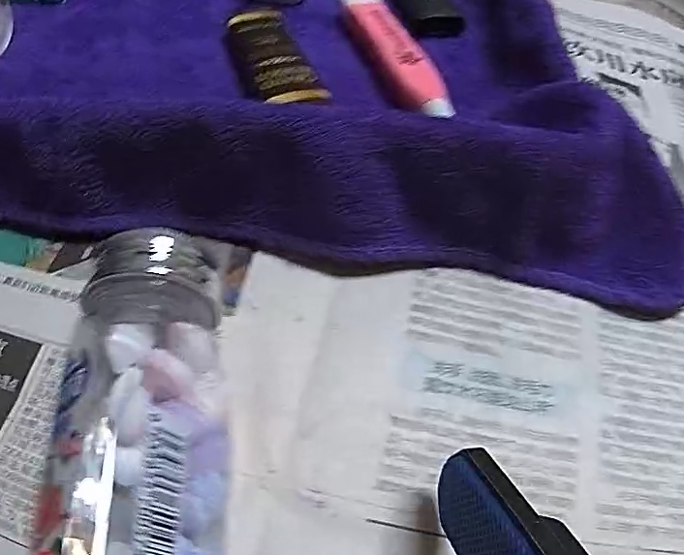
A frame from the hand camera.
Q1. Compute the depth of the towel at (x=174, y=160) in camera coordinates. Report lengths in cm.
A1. 14.6

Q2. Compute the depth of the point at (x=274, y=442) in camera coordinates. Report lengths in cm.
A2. 13.1

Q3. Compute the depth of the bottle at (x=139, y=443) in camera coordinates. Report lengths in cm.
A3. 9.5

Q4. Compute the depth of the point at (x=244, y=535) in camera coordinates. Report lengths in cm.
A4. 11.8

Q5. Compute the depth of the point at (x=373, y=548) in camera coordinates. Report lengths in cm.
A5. 11.8

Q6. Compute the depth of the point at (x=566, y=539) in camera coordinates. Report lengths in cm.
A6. 8.3

